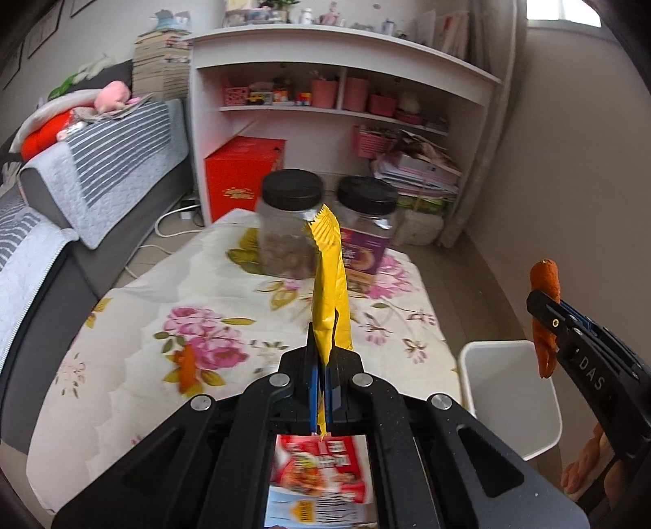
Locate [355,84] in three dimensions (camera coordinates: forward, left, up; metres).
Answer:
(0.778, -0.136, 0.719)

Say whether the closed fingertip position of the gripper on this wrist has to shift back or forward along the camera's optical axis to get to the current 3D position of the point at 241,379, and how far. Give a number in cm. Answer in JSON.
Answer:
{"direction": "forward", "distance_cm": 15.4}

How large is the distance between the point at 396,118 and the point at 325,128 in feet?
1.13

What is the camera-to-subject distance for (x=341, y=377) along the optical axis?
84 mm

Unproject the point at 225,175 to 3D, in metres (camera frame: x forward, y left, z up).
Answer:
(0.821, 0.348, 0.337)

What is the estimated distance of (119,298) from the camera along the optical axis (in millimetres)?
341

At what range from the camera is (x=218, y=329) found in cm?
33.3

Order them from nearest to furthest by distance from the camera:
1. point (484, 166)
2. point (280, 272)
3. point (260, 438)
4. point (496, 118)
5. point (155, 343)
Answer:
point (260, 438) → point (155, 343) → point (280, 272) → point (496, 118) → point (484, 166)

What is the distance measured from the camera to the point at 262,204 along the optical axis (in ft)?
1.11

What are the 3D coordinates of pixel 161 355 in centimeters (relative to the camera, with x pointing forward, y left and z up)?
(28.5, 22.4, -12.2)

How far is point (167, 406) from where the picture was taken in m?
0.23

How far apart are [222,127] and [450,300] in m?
1.10

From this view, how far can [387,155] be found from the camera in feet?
2.79

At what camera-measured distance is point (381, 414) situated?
6.1 cm

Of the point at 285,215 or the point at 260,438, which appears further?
the point at 285,215

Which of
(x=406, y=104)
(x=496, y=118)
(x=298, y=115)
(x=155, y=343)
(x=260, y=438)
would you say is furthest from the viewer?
(x=298, y=115)

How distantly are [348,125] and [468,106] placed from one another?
0.56 meters

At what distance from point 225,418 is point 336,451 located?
0.20m

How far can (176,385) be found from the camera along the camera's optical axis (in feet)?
0.85

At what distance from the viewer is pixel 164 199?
0.88 meters

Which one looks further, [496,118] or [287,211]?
[496,118]

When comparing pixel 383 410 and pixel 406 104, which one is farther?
pixel 406 104

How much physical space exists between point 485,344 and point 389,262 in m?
0.24

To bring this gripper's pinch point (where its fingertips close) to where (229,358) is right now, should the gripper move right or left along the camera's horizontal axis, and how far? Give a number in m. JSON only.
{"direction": "left", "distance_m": 0.122}

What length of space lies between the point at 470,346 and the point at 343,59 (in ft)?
2.54

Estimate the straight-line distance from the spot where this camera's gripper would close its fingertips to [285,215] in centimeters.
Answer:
23.4

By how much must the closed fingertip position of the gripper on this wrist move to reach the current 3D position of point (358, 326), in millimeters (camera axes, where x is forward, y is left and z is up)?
(229, -56, -50)
